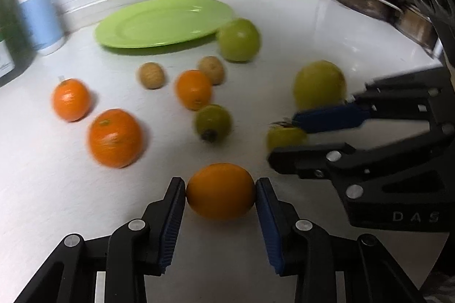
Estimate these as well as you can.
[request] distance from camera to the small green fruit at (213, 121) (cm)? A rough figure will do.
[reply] Its depth is about 15 centimetres.
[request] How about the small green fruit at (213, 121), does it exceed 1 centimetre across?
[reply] Yep
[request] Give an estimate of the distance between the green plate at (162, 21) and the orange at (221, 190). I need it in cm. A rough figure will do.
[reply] Around 31 centimetres, point to point.
